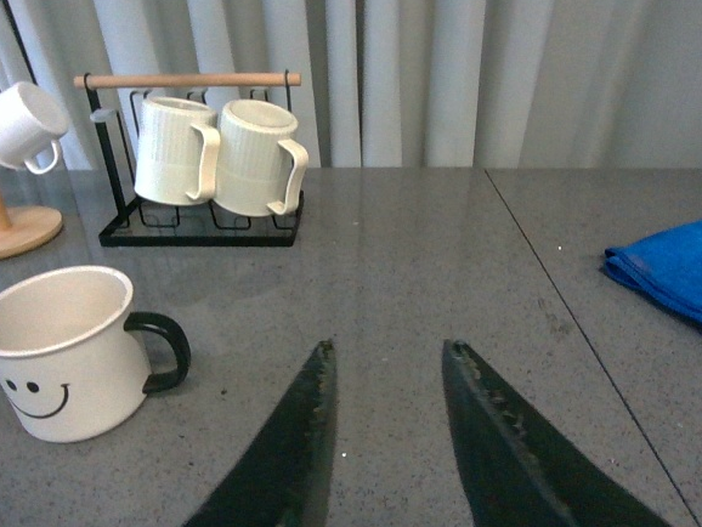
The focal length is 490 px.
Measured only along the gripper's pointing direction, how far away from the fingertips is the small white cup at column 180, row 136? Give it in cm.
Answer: It's 35.7 cm.
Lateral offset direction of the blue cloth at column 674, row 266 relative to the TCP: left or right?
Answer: Right, judging by the image.
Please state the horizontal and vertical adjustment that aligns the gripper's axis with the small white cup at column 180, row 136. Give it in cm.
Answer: It's 15.0 cm to the left and 6.8 cm down in the gripper's frame.
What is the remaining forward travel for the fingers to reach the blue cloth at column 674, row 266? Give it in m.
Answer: Roughly 0.287 m ahead of the tips.
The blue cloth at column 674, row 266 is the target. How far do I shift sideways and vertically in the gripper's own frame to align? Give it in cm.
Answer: To center the blue cloth at column 674, row 266 on the tool axis, the gripper moves 29.7 cm to the right and 16.4 cm down.
